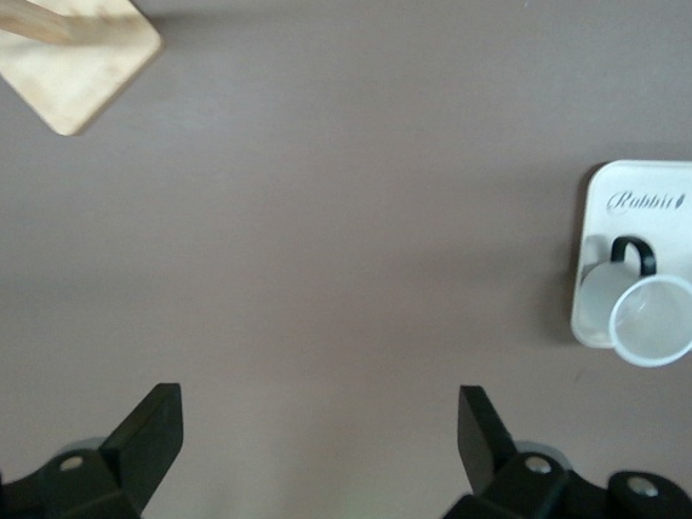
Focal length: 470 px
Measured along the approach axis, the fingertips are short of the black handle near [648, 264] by 31 cm.
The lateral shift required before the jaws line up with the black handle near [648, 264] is 31 cm to the right.
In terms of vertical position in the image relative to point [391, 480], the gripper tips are further up.
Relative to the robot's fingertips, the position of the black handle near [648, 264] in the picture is higher.
